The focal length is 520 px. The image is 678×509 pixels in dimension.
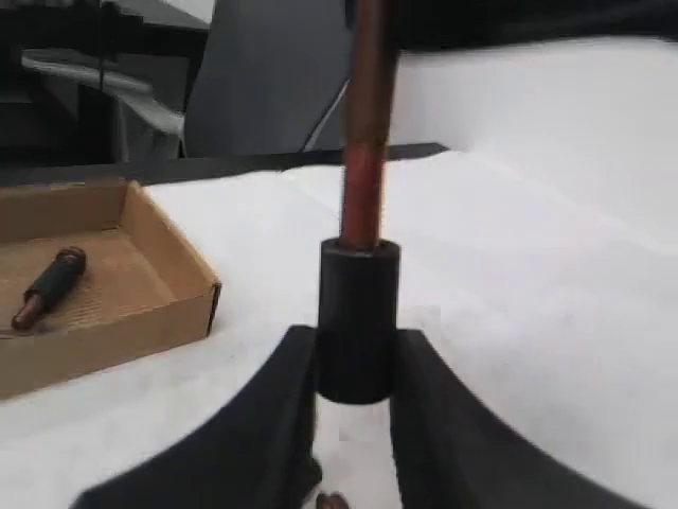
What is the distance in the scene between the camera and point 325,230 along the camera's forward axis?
522mm

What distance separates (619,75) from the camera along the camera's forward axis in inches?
27.80

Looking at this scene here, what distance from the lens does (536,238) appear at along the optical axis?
2.049 feet

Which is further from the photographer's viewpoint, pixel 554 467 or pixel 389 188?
pixel 389 188

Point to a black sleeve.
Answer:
(357, 319)

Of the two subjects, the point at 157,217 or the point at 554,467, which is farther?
the point at 157,217

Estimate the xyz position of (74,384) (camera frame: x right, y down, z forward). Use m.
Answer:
(-0.147, 0.084, 0.292)

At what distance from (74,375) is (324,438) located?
0.144m

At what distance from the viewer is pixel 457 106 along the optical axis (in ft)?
2.902

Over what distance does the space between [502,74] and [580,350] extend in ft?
1.706

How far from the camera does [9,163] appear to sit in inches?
74.97

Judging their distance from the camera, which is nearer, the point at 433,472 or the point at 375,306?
the point at 433,472

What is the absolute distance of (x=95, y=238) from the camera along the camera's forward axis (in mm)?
418

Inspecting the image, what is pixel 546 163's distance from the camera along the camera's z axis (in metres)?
0.799

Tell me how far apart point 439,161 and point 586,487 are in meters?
0.775

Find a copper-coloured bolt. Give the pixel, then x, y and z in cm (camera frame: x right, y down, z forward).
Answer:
(367, 126), at (0.6, -2.2, 11.0)

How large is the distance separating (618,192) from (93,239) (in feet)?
2.191

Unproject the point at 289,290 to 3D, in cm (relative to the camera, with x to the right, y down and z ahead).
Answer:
(-4.0, 4.7, 41.8)

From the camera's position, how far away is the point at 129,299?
362 millimetres
